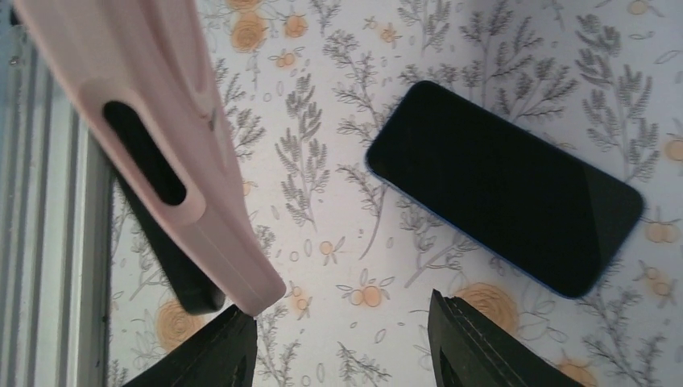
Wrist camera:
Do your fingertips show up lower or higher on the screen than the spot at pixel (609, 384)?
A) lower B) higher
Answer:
B)
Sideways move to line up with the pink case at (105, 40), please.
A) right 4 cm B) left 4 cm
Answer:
B)
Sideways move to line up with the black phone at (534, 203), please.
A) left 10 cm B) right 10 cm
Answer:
B)
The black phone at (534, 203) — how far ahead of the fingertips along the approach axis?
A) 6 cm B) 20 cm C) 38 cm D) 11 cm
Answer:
D)
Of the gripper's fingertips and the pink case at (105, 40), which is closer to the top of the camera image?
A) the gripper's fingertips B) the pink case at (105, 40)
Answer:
B)
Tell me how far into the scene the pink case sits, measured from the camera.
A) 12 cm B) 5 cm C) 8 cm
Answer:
B)
